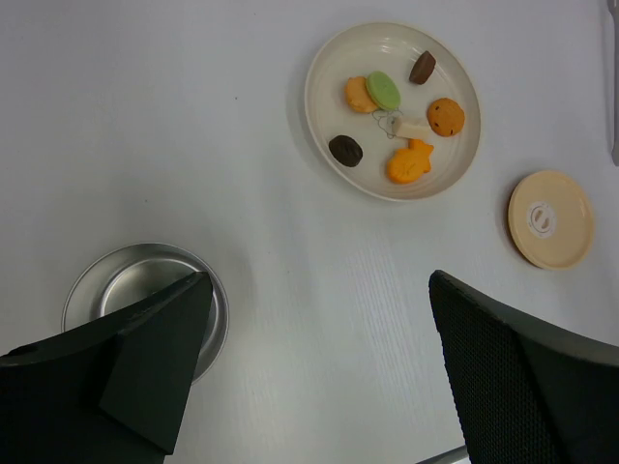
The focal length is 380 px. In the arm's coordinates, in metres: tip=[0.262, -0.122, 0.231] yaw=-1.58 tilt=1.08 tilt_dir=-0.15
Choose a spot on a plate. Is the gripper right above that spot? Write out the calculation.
Plate: pixel (388, 47)
Spot straight below the gripper: (264, 295)
Offset right in the image ≈ 0.128 m
Offset up in the image ≈ 0.269 m
Image right, in the arm's axes = (cos(yaw), sin(yaw)) = (cos(-1.58), sin(-1.58)) = (-0.009, -1.000)
Image up, in the arm's axes = (-sin(yaw), cos(yaw)) = (1.000, -0.009)
Move = offset right * image right + offset up * image up = 0.128 * (-0.009, -1.000) + 0.269 * (1.000, -0.009) = (0.268, -0.130) m
New position = tip + move = (0.262, -0.122) + (0.268, -0.130) = (0.530, -0.252) m
Length of the move = sqrt(0.268^2 + (-0.130)^2) = 0.298 m
Lined up (within 0.02 m)? 0.298 >= 0.02, so no
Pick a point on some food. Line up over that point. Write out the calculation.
Food: pixel (446, 115)
Spot straight below the gripper: (264, 295)
Offset right in the image ≈ 0.193 m
Offset up in the image ≈ 0.196 m
Image right, in the arm's axes = (cos(yaw), sin(yaw)) = (cos(-1.58), sin(-1.58)) = (-0.009, -1.000)
Image up, in the arm's axes = (-sin(yaw), cos(yaw)) = (1.000, -0.009)
Move = offset right * image right + offset up * image up = 0.193 * (-0.009, -1.000) + 0.196 * (1.000, -0.009) = (0.194, -0.195) m
New position = tip + move = (0.262, -0.122) + (0.194, -0.195) = (0.456, -0.317) m
Length of the move = sqrt(0.194^2 + (-0.195)^2) = 0.275 m
Lined up already (within 0.02 m)? 0.275 >= 0.02, so no
